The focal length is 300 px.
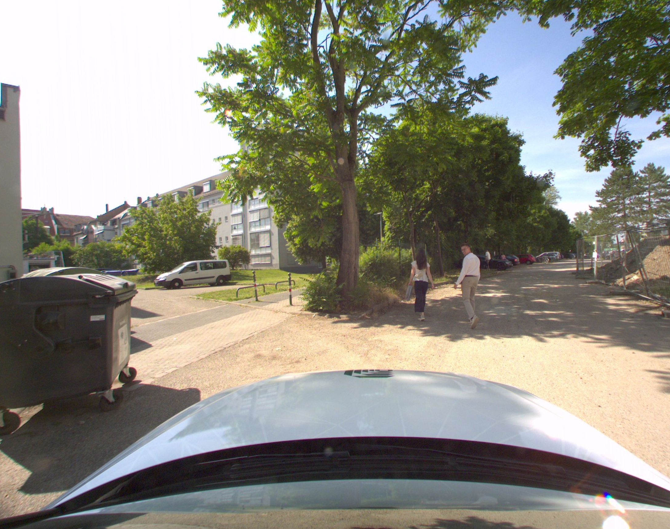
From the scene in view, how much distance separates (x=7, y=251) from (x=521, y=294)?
64.5ft

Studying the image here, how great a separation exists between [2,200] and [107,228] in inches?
2859

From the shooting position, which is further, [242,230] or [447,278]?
[242,230]

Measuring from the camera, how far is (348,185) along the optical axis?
818 cm

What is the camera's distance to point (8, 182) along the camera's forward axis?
13.1 metres

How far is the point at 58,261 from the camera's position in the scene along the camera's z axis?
216 feet

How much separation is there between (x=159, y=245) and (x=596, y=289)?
99.9 feet

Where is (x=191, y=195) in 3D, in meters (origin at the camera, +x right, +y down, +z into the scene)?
(-13.86, -6.66, 30.50)

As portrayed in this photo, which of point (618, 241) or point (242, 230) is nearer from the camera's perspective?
point (618, 241)

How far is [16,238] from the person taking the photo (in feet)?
43.6

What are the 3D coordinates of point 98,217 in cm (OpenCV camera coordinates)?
(-5973, -1182, 8205)

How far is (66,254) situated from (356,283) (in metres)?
80.2

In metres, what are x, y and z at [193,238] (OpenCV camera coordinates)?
(-12.90, -2.38, 28.89)

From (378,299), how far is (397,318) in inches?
60.5

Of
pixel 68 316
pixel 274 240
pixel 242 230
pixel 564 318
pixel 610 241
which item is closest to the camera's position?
pixel 68 316

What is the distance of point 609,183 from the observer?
176 feet

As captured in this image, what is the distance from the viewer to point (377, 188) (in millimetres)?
9368

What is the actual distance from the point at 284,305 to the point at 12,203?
1232cm

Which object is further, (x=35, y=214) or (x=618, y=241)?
(x=35, y=214)

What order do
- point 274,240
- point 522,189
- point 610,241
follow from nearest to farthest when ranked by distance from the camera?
point 610,241 < point 522,189 < point 274,240

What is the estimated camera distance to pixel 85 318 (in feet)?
10.7

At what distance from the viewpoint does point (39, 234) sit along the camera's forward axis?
53.0ft

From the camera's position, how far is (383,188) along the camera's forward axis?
365 inches
